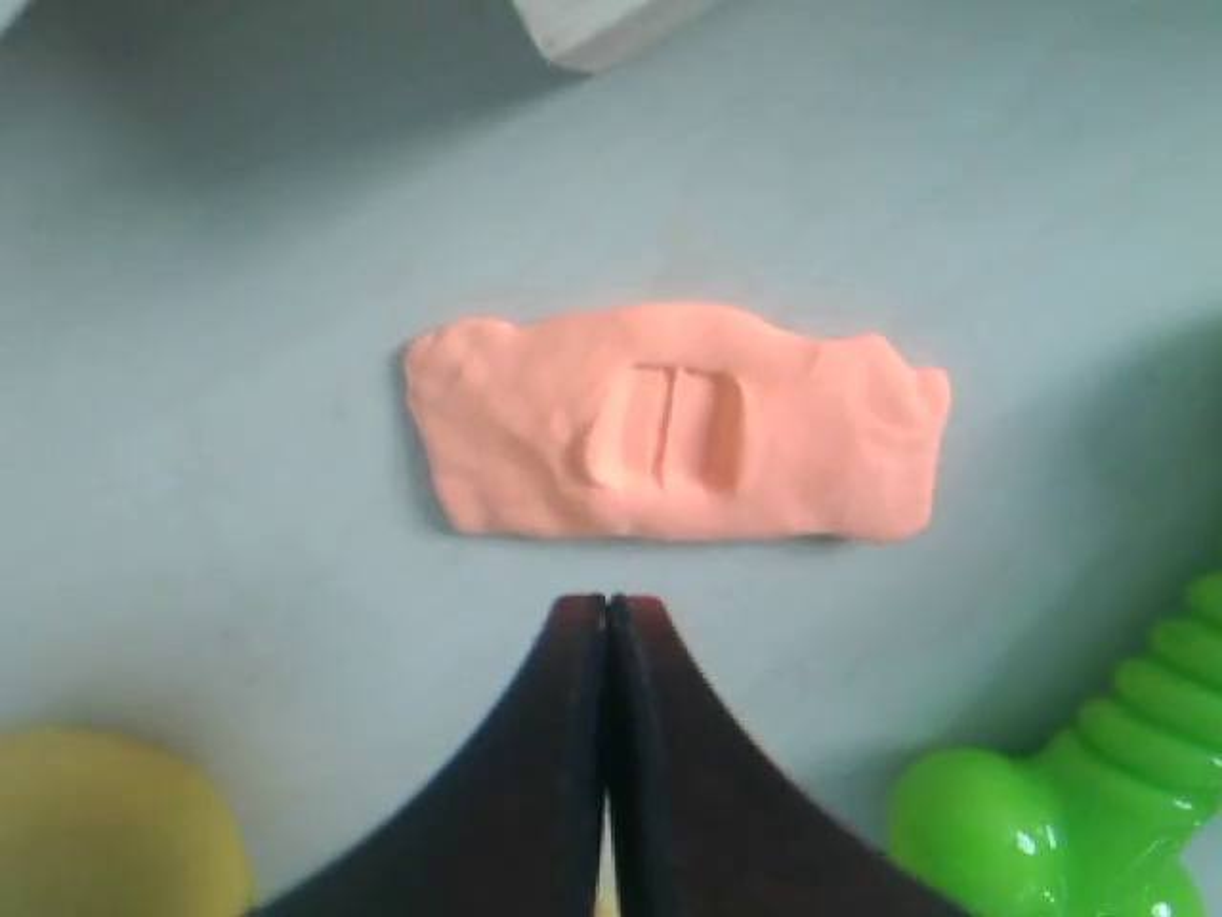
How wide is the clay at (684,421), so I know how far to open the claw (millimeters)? approx. 42 mm
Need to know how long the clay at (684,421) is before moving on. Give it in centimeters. approx. 9.2 cm
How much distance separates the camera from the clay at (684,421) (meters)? approx. 0.160 m
